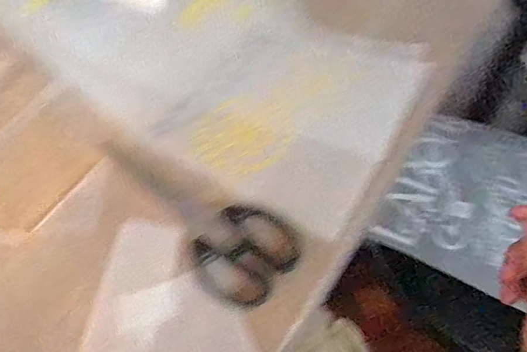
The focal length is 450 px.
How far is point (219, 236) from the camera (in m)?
0.324
